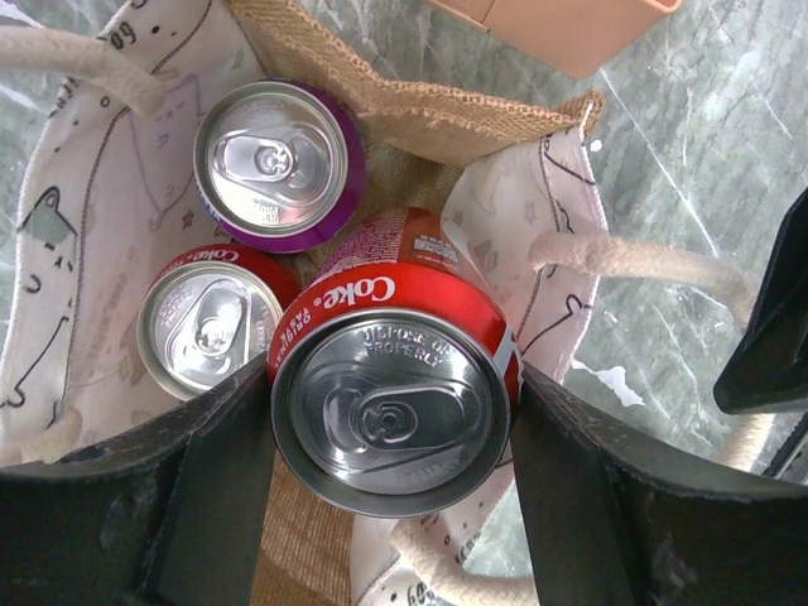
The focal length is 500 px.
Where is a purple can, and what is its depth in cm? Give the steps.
Position in the image: (279, 154)
Endpoints: (280, 81), (280, 253)
Apparent span = 253 - 81 = 172 px
True span ≈ 6.0 cm
Distance = focal length × true span / apparent span = 500 × 6.0 / 172 = 17.4 cm
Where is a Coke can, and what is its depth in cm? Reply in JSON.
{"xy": [397, 365], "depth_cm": 11.4}
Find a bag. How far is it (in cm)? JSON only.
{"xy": [110, 207], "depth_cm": 17.0}
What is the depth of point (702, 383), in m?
0.321
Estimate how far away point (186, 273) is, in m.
0.178
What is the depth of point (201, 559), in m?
0.087
